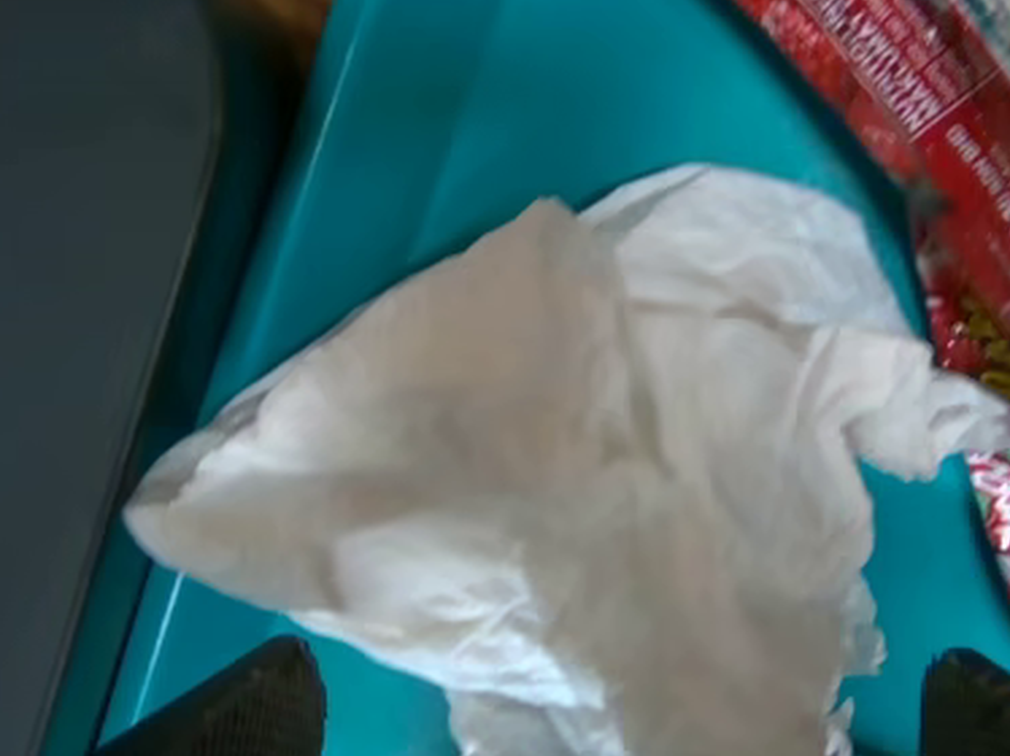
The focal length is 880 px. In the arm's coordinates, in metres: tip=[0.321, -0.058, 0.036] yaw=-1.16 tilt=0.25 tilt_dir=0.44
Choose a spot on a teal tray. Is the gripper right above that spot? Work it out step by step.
Teal tray: at (436, 52)
Where the gripper would land: (618, 674)
Gap right in the picture ≈ -0.025 m
Gap up in the picture ≈ 0.070 m
Picture right, in the arm's axes = (cos(yaw), sin(yaw)) = (cos(-1.16), sin(-1.16)) = (0.399, -0.917)
Picture up, in the arm's axes = (-sin(yaw), cos(yaw)) = (0.917, 0.399)
Move = gap right · picture right + gap up · picture up = -0.025 · (0.399, -0.917) + 0.070 · (0.917, 0.399) = (0.054, 0.051) m
Target = tip + move = (0.321, -0.058) + (0.054, 0.051) = (0.375, -0.007) m
Length of the move = √(0.054² + 0.051²) = 0.074 m
Lined up (within 0.02 m)? 0.074 ≥ 0.02, so no
